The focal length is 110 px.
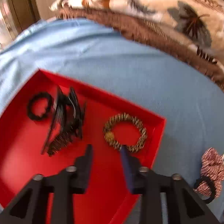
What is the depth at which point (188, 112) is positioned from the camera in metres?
0.186

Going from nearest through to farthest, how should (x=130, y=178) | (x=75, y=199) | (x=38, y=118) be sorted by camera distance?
(x=130, y=178)
(x=75, y=199)
(x=38, y=118)

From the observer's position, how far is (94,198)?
0.113 m

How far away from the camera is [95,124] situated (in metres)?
0.161

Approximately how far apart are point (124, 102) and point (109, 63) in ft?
0.405

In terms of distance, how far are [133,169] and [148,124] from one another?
97 mm

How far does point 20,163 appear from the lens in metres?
0.119

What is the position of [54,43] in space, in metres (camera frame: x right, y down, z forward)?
(-0.165, -0.206, 0.257)

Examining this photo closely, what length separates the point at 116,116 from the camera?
0.528ft

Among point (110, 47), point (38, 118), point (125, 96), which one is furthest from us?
point (110, 47)

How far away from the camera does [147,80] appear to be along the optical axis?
0.215 metres

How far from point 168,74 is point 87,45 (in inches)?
8.65

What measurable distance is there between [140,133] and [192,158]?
11.0cm

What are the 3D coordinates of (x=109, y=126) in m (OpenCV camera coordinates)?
(-0.004, 0.021, 0.155)

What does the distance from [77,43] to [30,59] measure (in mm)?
142

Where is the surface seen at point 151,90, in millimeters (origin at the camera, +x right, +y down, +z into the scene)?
(76, -41, 203)

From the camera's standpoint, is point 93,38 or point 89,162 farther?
point 93,38

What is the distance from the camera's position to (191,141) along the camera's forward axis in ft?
0.525

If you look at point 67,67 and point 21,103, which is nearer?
point 21,103

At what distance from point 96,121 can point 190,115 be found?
18.1 cm

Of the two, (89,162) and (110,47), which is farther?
(110,47)

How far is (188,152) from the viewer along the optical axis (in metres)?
0.151

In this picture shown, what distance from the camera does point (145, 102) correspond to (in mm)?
190
